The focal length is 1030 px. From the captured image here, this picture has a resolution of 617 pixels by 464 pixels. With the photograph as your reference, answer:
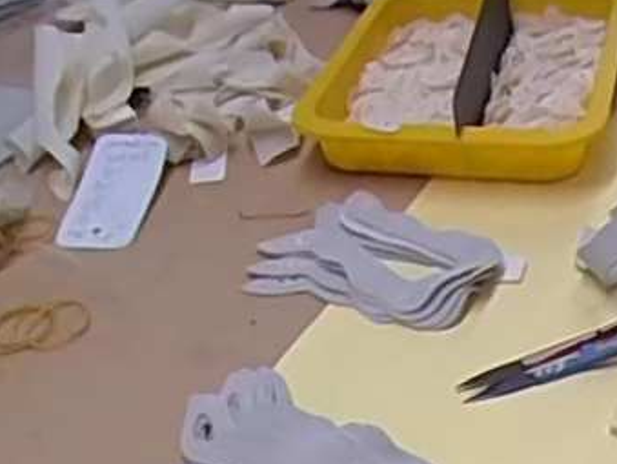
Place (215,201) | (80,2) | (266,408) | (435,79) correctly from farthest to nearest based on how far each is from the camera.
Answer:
(80,2)
(435,79)
(215,201)
(266,408)

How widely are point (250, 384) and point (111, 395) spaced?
0.08 meters

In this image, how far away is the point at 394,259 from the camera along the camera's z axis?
0.58m

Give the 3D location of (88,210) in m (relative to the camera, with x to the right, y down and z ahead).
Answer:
(-0.140, -0.014, 0.660)

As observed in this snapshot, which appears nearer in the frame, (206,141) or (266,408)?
(266,408)

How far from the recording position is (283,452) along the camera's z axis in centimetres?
44.9

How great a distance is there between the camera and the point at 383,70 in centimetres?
76.5

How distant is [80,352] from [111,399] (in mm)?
40

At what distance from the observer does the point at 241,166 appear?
702 millimetres

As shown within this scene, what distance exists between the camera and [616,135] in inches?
26.05

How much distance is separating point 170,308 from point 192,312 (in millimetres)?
13

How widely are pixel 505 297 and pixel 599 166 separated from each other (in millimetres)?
146

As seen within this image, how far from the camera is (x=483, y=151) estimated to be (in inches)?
24.13

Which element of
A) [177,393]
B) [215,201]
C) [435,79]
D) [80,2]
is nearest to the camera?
[177,393]

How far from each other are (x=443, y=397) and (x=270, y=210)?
0.701ft

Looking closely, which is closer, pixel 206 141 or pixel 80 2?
pixel 206 141

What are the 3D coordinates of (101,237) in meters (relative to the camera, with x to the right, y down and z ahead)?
(-0.128, 0.004, 0.642)

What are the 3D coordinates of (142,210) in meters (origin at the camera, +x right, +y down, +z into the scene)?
(-0.105, -0.014, 0.661)

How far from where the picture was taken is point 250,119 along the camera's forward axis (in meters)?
0.72

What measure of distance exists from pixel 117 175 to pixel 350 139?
16.0cm

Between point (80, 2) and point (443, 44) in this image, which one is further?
point (80, 2)

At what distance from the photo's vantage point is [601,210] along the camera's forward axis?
59.7 cm

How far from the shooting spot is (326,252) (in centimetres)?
58.7
